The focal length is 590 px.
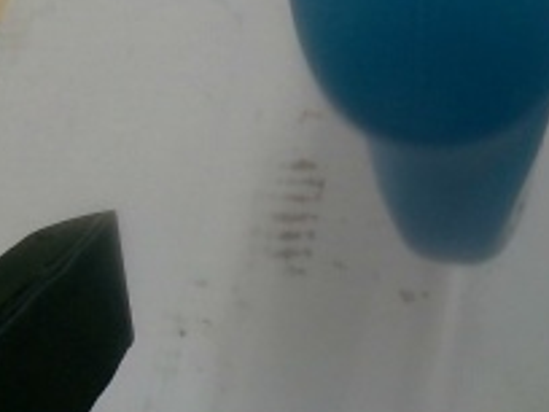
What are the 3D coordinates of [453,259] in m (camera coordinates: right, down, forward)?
(0.101, 0.030, 0.320)

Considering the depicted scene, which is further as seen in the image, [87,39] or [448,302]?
[87,39]

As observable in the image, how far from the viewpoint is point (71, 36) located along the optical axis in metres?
0.45

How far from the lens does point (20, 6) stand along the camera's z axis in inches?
18.75

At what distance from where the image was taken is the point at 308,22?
9.5 centimetres

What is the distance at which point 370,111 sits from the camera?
0.314ft

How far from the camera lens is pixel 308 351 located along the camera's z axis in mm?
333

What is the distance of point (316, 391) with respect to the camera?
0.33 meters

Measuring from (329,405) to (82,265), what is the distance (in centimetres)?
26.5

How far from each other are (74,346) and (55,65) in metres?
0.41

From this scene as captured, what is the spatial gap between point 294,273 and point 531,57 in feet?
0.89

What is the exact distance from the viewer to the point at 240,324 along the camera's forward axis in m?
0.35

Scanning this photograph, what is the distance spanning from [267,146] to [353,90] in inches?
11.14

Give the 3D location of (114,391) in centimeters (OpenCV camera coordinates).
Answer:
(-9.5, 11.2, 36.3)

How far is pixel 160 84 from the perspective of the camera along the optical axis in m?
0.41

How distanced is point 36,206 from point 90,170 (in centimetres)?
4.5

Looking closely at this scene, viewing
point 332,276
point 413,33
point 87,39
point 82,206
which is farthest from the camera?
point 87,39

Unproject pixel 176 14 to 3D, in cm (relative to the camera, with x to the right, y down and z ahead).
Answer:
(-6.8, -13.6, 42.7)

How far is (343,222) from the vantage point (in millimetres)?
347

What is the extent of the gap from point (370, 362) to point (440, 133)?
0.25 meters

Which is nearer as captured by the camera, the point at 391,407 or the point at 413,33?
the point at 413,33

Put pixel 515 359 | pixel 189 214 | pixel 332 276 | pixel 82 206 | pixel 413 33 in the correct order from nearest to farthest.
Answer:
pixel 413 33
pixel 515 359
pixel 332 276
pixel 189 214
pixel 82 206

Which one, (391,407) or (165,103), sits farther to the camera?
(165,103)
